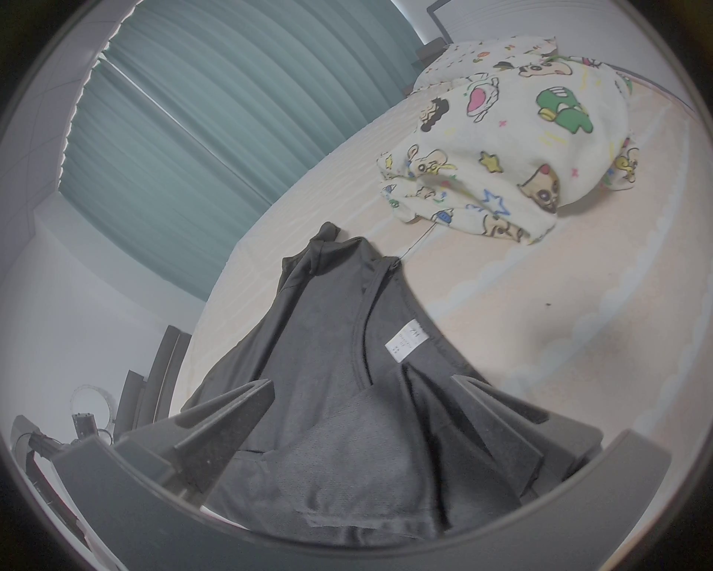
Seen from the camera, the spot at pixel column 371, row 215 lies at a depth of 11.3 inches.
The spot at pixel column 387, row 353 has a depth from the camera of 6.0 inches.
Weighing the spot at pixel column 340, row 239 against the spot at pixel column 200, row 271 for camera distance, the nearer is the spot at pixel column 340, row 239.
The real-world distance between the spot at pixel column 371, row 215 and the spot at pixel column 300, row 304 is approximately 6.7 inches.
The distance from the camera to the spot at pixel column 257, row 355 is 10.0 inches.
